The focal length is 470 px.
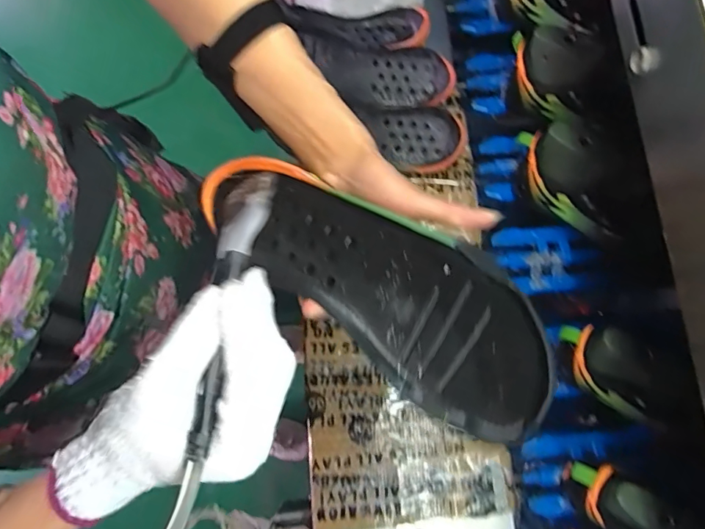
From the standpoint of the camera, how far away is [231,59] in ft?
1.148

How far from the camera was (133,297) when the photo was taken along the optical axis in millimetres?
372

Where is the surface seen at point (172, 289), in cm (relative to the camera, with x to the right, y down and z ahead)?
(-16.0, 2.2, 42.3)

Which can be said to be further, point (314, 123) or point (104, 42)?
point (104, 42)

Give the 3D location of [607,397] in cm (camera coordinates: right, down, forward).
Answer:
(30.2, 15.7, 54.0)

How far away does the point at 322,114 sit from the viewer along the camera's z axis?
346mm

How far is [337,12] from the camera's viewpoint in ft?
2.270

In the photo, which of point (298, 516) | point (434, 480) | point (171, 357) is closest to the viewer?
point (171, 357)

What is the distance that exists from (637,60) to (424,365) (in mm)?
250

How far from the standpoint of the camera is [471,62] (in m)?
0.735

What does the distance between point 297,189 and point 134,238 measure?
14.4 centimetres

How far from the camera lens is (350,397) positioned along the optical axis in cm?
57.9

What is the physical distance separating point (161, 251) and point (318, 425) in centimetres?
28.9

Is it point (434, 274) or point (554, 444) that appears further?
point (554, 444)

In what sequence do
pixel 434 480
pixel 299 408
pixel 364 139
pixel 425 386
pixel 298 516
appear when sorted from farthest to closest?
pixel 299 408 → pixel 298 516 → pixel 434 480 → pixel 364 139 → pixel 425 386

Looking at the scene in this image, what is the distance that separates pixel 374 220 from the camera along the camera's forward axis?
0.323 metres

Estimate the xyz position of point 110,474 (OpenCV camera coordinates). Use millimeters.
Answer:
(-128, 111, 249)

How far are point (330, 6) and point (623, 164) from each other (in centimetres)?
45.9

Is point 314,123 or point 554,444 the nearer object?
point 314,123

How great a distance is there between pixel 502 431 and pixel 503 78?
0.601 meters

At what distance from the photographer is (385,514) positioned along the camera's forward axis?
1.790ft

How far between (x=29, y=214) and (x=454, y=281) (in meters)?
0.242

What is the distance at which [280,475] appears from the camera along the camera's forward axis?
4.330 ft
